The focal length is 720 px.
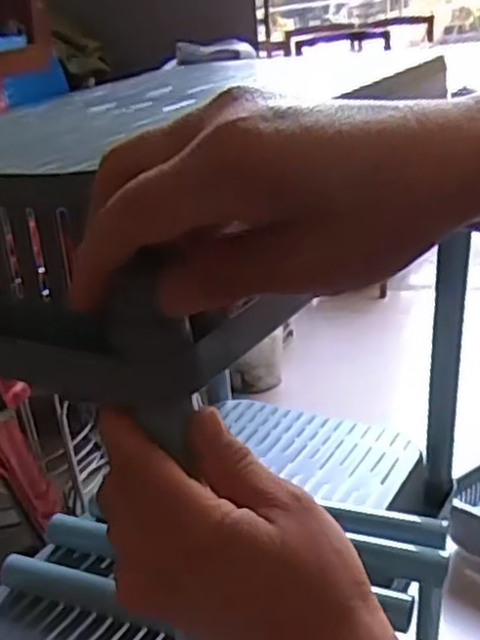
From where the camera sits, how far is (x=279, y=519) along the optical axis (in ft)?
0.851

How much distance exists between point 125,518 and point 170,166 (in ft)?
0.423

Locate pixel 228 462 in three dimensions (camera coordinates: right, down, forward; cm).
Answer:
(-0.5, 5.7, 28.1)

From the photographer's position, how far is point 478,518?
101.5 centimetres

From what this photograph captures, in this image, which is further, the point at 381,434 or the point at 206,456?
the point at 381,434

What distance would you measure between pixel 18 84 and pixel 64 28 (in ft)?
2.719

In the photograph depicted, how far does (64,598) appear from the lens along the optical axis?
20.49 inches

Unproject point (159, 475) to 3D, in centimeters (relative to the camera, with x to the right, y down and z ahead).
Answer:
(-3.0, 5.9, 26.6)

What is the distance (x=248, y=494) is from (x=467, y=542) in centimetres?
87.6

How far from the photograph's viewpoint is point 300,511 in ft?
0.865

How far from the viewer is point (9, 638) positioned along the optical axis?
49.6 cm

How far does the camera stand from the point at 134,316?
261 millimetres

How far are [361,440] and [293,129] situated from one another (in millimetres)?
534

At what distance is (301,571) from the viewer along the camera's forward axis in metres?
0.248

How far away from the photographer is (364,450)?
705 mm

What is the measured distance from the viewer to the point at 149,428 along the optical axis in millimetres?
276

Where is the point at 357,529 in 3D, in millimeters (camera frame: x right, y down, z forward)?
(91, 164, 549)

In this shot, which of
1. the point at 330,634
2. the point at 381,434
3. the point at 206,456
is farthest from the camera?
the point at 381,434

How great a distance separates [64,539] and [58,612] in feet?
0.245

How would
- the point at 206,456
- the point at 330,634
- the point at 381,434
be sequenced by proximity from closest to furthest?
the point at 330,634 < the point at 206,456 < the point at 381,434

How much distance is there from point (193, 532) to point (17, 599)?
1.153 ft
